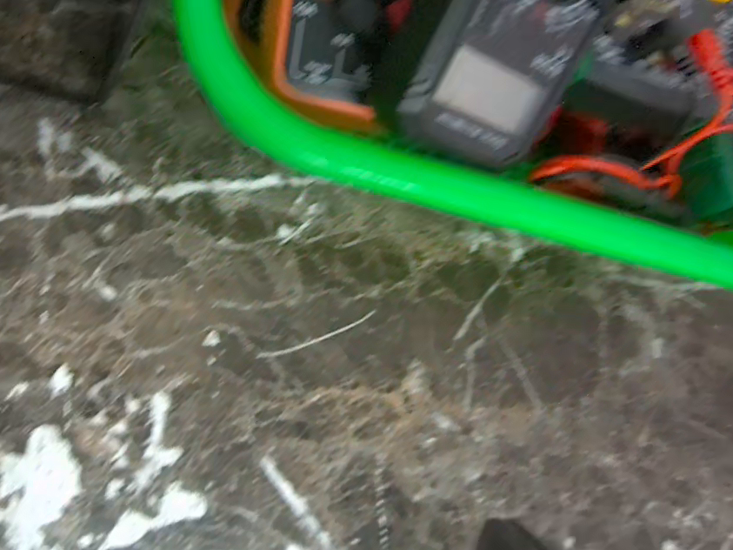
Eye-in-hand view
### Could you check which is nearer to the camera, the point at 282,90 or the point at 250,491?
point at 282,90

### At what distance from the camera does the point at 405,190 appear? I need it in mm.
215

### Which has the larger depth value, the point at 656,56 or the point at 699,357?
point at 699,357

### How much distance separates the camera from the point at 72,447? I need it in mm.
238

### what depth is the point at 194,278 at
I need it in mm.
271

### Give me the direct distance from the point at 250,491 to the point at 656,56. I need it in mm.
240

